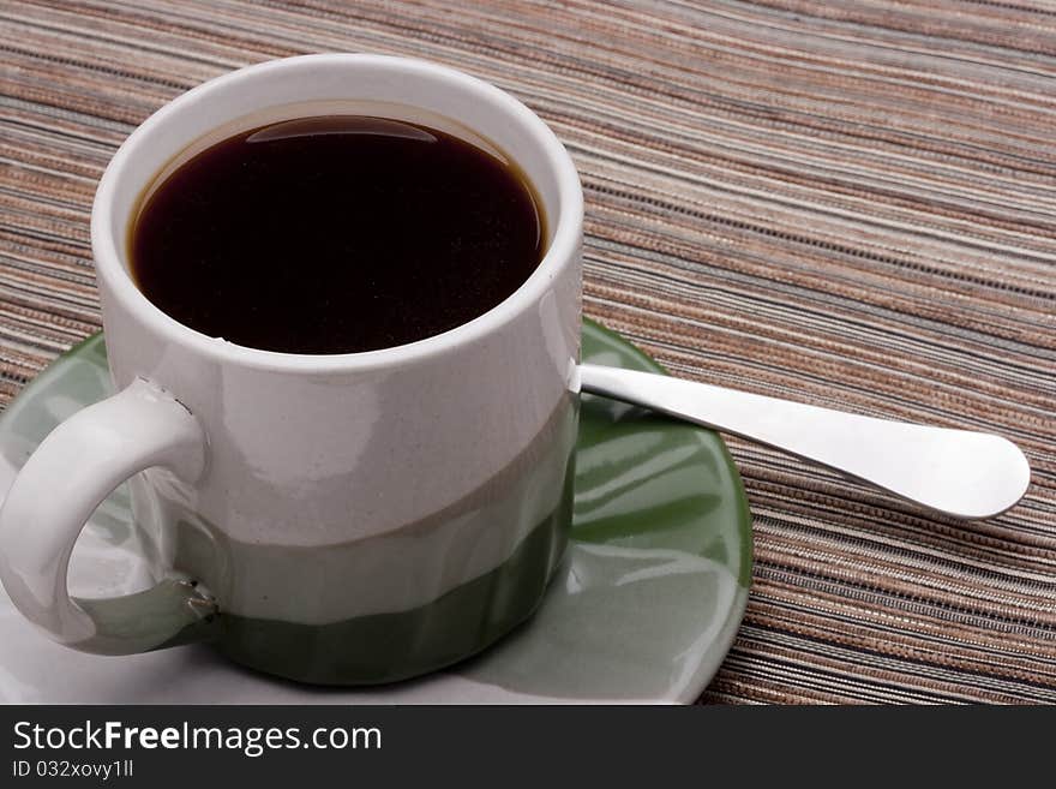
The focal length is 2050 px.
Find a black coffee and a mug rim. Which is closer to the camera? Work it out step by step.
Black coffee: at (335, 234), depth ≈ 31.2 cm
Mug rim: at (358, 359), depth ≈ 27.9 cm
Comparison: 27.9 < 31.2
Closer to the camera: mug rim
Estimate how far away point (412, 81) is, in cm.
32.0
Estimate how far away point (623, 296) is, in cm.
41.6
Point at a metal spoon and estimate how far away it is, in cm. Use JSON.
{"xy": [843, 440], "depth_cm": 36.5}
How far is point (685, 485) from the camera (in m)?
0.354
